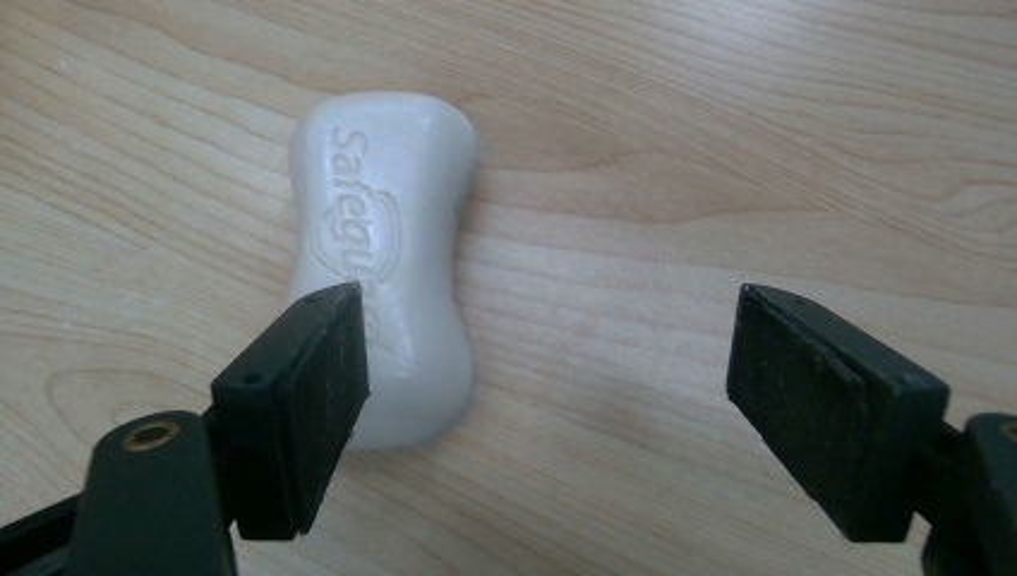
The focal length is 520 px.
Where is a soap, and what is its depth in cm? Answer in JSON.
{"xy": [382, 147], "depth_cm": 12.8}
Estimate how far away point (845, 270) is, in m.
0.149
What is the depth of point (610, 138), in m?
0.162
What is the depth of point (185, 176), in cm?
16.2
